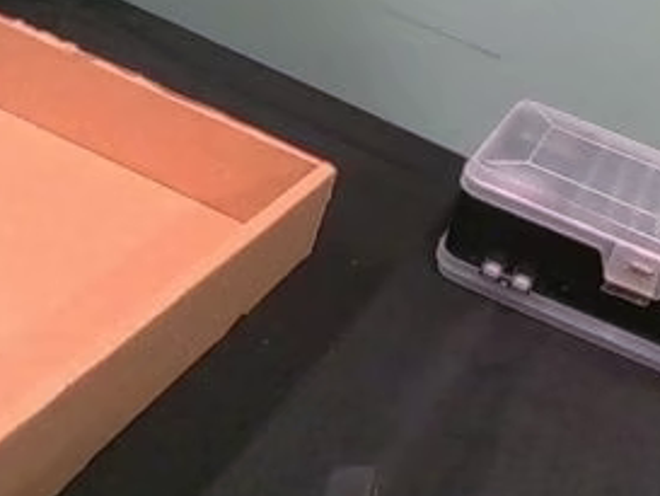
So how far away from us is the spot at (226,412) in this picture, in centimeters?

30.5 cm

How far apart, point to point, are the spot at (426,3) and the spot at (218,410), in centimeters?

50.5 cm

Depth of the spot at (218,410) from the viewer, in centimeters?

30.6 cm

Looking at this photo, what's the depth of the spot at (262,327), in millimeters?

340 mm

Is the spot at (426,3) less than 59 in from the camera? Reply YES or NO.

YES

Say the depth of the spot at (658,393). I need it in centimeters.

35.6 cm

